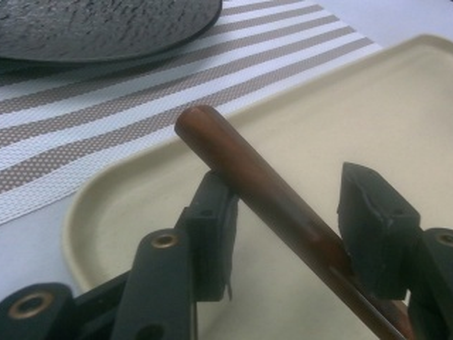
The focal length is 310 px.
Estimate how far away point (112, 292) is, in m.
0.064
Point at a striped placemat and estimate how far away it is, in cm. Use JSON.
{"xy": [53, 122], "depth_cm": 15.3}
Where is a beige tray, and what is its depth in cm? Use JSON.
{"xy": [418, 114], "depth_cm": 23.4}
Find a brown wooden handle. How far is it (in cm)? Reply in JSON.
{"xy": [205, 131], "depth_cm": 8.4}
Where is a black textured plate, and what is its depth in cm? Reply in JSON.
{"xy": [43, 31], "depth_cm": 18.1}
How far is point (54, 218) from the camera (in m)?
0.124
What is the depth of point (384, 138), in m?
0.204
